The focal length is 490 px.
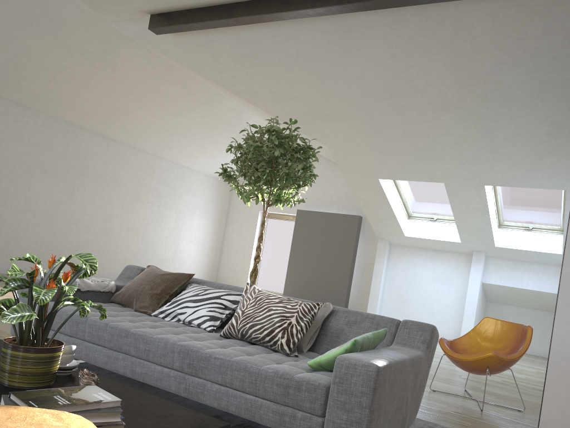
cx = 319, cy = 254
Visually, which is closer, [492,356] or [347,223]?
[492,356]

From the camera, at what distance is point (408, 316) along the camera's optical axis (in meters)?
9.55

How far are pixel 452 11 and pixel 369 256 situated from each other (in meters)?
6.66

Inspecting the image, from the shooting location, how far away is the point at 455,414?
12.1 feet

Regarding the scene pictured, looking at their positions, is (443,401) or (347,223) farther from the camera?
(347,223)

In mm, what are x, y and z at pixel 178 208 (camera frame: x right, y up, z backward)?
(-3232, 1067, -11385)

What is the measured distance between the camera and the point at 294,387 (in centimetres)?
220

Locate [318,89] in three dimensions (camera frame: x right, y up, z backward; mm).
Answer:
(-14, 2139, -6389)

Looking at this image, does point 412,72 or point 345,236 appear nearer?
point 412,72

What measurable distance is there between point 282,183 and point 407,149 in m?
3.65

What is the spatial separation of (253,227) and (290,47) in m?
7.00

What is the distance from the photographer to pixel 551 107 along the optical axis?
17.7 ft

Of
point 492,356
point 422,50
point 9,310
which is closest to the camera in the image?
point 9,310

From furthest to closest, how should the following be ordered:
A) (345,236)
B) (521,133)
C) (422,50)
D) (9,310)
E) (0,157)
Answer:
1. (345,236)
2. (0,157)
3. (521,133)
4. (422,50)
5. (9,310)

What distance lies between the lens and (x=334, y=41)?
5563 mm

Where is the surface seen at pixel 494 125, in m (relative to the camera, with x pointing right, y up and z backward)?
(2.10, 1.56, -5.92)

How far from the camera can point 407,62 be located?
5.49 metres

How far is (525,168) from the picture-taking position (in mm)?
6445

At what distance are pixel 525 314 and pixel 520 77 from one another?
17.9 feet

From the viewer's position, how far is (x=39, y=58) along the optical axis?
7.05 m

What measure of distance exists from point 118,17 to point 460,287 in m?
6.93

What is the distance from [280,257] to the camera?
40.3ft

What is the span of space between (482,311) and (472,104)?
481 centimetres
